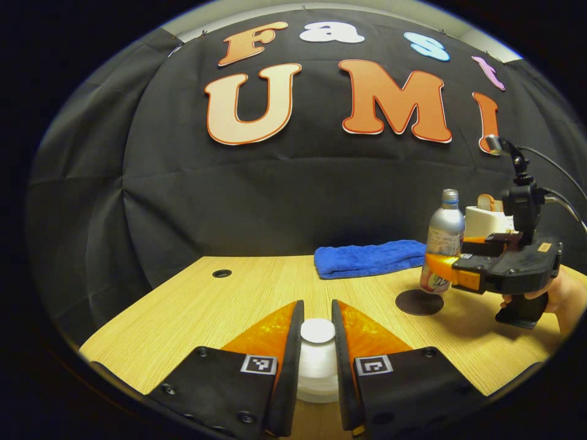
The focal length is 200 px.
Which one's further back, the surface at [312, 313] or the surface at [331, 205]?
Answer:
The farther one is the surface at [331, 205].
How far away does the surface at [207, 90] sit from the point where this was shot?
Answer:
About 48.7 centimeters from the camera.
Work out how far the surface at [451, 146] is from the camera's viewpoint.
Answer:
It's about 42.2 centimeters away.
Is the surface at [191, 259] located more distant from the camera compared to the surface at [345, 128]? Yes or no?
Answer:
Yes
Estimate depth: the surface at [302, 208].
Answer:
The depth is 57.7 centimeters.
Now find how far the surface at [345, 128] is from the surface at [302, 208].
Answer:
My estimate is 29.2 centimeters.
